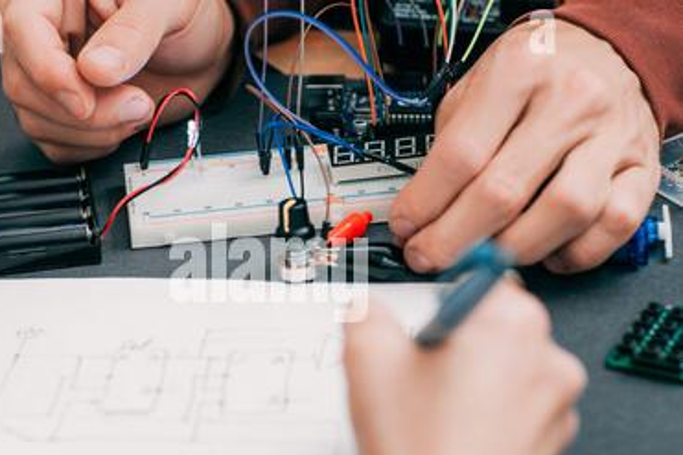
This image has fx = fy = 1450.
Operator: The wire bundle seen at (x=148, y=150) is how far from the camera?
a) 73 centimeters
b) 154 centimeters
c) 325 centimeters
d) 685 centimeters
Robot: a
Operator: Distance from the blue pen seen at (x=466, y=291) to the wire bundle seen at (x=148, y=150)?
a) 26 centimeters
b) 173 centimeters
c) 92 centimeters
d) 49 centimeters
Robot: a
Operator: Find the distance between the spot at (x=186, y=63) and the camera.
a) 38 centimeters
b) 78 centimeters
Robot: b
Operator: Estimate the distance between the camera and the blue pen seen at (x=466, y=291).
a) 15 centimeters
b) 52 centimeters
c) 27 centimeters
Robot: b
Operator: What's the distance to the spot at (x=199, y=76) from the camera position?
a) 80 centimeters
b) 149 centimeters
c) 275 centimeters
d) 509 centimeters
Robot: a
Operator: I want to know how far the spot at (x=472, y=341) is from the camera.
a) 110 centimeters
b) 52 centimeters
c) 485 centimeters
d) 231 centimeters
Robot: b
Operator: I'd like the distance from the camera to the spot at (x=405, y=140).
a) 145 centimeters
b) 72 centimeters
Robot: b
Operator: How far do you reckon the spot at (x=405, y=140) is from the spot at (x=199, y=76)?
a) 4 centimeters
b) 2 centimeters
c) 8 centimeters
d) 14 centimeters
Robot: d
